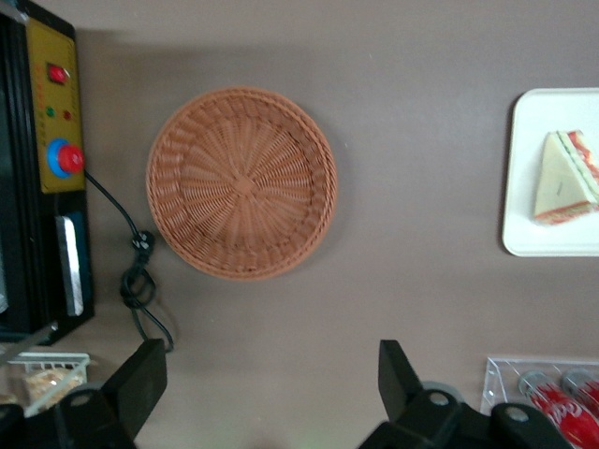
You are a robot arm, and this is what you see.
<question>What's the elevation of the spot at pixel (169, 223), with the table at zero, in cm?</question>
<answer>About 4.7 cm.</answer>
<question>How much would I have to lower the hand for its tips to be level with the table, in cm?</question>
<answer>About 45.5 cm.</answer>
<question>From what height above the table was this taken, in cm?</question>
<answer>About 60.6 cm.</answer>
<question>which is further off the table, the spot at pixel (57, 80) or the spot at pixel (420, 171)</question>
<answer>The spot at pixel (57, 80).</answer>
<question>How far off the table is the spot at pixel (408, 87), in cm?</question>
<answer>About 0.0 cm.</answer>
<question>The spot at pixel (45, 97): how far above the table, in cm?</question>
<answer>About 9.4 cm.</answer>
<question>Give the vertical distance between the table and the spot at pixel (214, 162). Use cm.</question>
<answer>About 1.5 cm.</answer>
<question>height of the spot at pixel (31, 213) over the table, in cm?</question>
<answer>About 14.0 cm.</answer>
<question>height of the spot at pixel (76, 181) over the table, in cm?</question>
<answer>About 3.8 cm.</answer>
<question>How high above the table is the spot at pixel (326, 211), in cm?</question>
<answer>About 5.9 cm.</answer>
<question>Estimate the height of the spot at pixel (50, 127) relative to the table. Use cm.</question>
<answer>About 8.7 cm.</answer>
